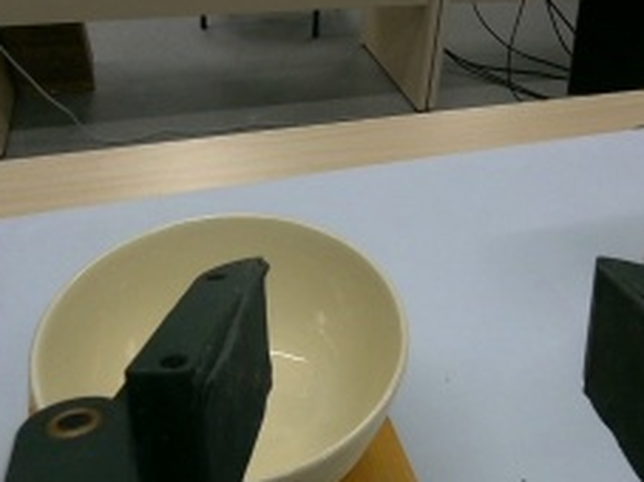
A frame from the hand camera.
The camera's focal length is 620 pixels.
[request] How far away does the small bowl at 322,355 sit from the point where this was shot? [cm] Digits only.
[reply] 25.6
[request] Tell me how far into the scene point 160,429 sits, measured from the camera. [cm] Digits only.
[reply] 7.0
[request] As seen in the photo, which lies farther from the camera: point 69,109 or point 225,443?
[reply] point 69,109
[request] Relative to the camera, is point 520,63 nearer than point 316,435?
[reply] No
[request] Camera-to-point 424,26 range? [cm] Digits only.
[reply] 175.3
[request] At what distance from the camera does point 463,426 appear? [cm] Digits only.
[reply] 25.5
